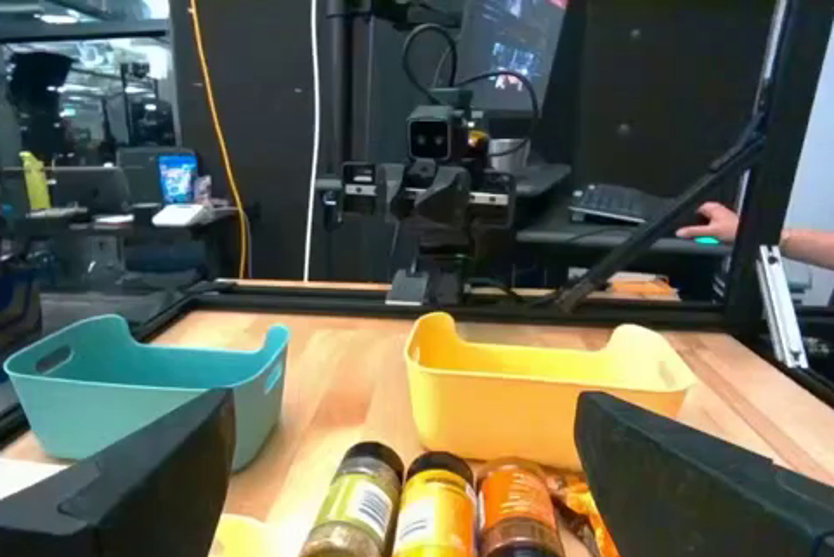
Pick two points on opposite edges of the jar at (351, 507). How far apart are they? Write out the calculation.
Physical span: about 4.0 cm
Edges: (325, 502), (393, 516)
Span in pixels = sqrt((393 - 325)^2 + (516 - 502)^2) = 69 px
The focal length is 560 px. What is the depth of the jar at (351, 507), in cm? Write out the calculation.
Depth = focal length * physical span / span in pixels = 560 * 4.0 / 69 = 32.5 cm
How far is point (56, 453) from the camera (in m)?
0.45
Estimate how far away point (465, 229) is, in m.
0.70
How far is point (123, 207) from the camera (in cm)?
236.4
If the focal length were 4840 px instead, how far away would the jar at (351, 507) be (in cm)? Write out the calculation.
Depth = focal length * physical span / span in pixels = 4840 * 4.0 / 69 = 280.6 cm
